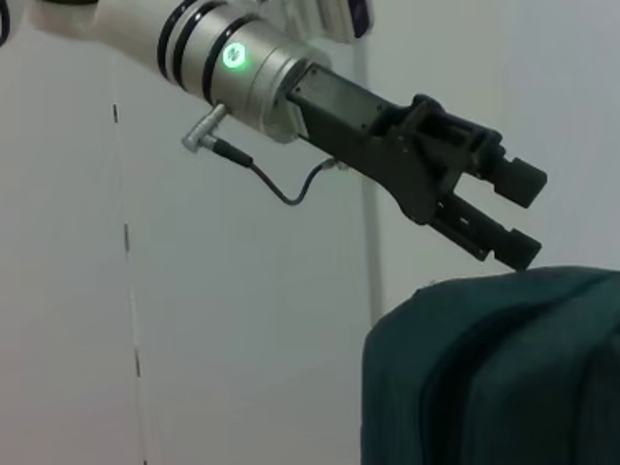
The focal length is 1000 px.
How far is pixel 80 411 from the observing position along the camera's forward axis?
153.3 centimetres

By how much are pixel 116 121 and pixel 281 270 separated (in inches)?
13.14

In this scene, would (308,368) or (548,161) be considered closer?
(548,161)

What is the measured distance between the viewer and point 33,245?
1502 mm

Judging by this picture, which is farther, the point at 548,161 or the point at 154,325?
the point at 154,325

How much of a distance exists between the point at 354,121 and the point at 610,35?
35.8 cm

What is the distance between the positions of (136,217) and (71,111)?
0.593 ft

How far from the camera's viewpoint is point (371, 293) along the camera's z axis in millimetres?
1569

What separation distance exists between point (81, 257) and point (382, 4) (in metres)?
0.58

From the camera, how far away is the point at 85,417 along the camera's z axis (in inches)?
60.42

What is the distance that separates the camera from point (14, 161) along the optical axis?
1.49m

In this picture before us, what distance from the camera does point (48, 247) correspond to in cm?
150.5

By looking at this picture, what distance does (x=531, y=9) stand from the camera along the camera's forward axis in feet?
3.08

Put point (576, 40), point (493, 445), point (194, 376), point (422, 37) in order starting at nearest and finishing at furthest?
1. point (493, 445)
2. point (576, 40)
3. point (422, 37)
4. point (194, 376)

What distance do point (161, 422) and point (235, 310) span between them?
0.20 metres

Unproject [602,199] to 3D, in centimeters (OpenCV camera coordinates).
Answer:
(25.3, -2.9, 85.8)

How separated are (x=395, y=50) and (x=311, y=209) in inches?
13.42

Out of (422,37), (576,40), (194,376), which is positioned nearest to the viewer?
(576,40)

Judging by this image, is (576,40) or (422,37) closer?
(576,40)

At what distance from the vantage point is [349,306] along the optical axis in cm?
156.9

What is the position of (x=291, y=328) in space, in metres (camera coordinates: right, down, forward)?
(-0.028, 0.150, 1.560)

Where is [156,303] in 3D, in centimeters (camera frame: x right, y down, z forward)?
(-23.3, 10.8, 153.2)

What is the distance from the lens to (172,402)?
5.079ft
